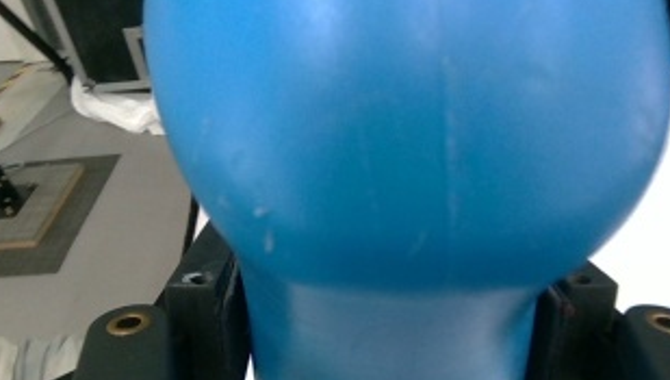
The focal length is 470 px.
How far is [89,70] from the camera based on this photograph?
2035 millimetres

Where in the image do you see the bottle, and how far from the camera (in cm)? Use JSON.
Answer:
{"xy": [387, 376], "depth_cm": 6.2}

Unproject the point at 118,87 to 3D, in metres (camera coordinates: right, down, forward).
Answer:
(-0.966, -0.453, 2.095)

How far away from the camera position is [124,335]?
0.064 m

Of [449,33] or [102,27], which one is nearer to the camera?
[449,33]

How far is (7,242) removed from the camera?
4.743 feet

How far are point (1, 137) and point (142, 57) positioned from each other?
724mm

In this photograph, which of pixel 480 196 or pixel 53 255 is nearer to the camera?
pixel 480 196

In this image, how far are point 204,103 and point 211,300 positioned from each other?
1.34 inches

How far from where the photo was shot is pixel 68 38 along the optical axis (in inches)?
76.82

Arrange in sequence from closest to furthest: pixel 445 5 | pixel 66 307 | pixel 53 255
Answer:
pixel 445 5 < pixel 66 307 < pixel 53 255

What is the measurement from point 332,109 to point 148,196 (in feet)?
5.575

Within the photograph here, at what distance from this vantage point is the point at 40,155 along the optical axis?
1.886 meters

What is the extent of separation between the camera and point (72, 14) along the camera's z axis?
189.4 cm

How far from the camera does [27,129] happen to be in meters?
2.079

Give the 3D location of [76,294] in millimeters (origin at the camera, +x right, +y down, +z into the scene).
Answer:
(-717, 290, 1276)

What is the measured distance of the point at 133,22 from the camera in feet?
6.317

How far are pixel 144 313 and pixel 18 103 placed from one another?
2.758 m
